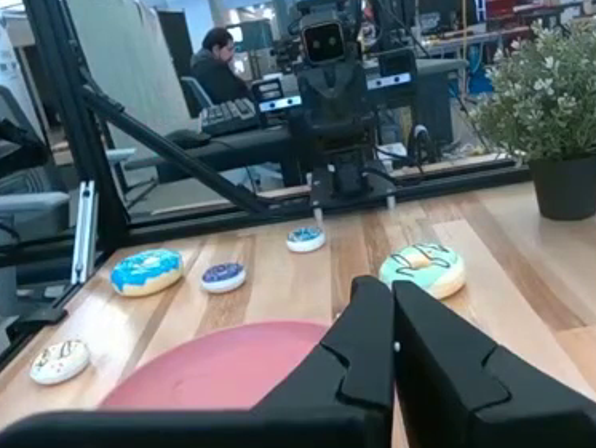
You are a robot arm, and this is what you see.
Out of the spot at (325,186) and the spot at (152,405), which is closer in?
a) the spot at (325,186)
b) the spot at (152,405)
b
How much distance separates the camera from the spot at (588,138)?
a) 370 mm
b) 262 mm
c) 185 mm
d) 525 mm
d
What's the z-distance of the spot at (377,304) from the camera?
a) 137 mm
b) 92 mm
b
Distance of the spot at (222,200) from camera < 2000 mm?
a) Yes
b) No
a
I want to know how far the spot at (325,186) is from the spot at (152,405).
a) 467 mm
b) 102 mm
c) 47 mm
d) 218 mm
a
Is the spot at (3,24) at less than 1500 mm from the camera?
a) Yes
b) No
b
